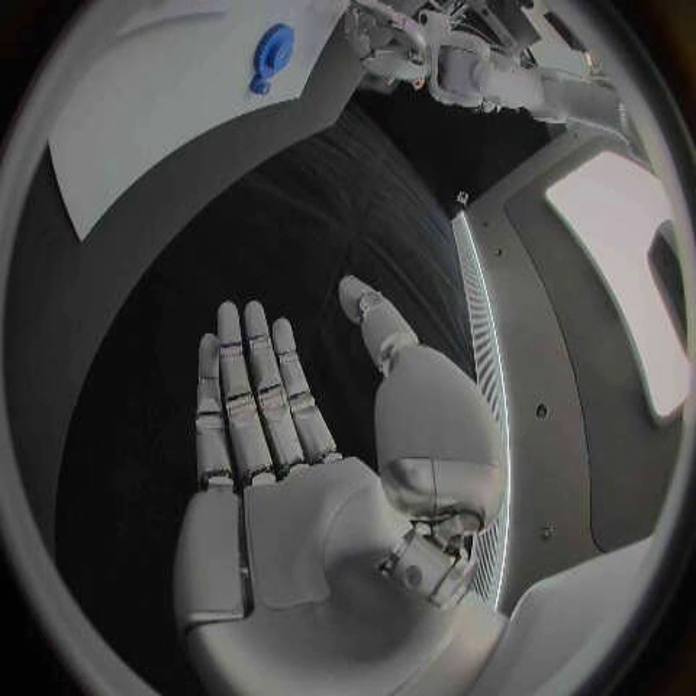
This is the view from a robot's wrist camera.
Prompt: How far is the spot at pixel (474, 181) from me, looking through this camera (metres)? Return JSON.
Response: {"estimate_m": 2.081}

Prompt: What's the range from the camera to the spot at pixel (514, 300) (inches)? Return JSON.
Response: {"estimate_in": 55.3}

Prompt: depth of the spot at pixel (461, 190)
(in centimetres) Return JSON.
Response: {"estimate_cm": 227.2}

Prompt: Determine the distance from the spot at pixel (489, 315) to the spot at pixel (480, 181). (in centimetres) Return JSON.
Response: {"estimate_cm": 181.9}

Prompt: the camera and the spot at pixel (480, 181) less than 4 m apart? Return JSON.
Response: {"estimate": true}

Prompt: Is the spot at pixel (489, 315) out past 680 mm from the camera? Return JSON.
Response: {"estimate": true}

